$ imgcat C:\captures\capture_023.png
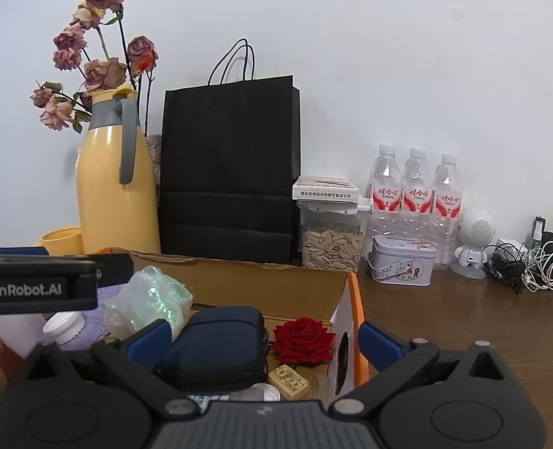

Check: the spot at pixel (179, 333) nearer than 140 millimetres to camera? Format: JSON {"result": false}
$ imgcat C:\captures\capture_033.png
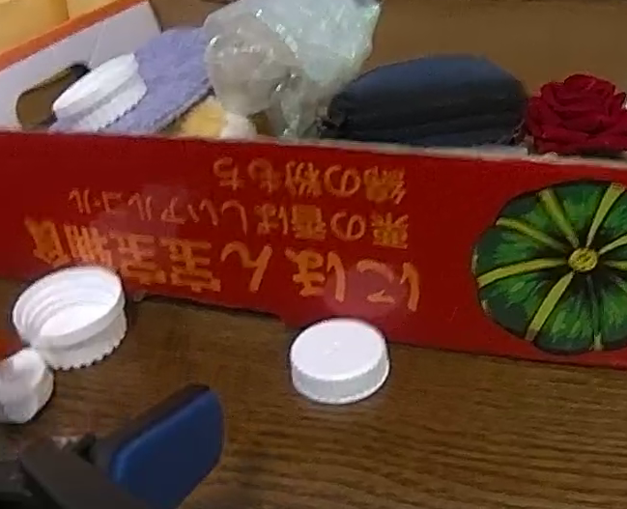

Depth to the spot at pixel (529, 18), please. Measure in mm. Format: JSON {"result_mm": 364}
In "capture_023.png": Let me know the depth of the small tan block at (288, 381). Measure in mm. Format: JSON {"result_mm": 209}
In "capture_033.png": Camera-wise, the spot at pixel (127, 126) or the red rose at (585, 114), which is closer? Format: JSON {"result": "spot at pixel (127, 126)"}
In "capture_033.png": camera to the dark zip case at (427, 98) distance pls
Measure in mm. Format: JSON {"result_mm": 229}
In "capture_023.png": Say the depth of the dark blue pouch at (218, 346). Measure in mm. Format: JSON {"result_mm": 170}
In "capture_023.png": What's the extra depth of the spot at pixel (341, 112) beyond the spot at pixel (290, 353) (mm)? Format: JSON {"result_mm": 291}
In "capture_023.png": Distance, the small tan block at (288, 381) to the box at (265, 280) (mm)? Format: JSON {"result_mm": 129}
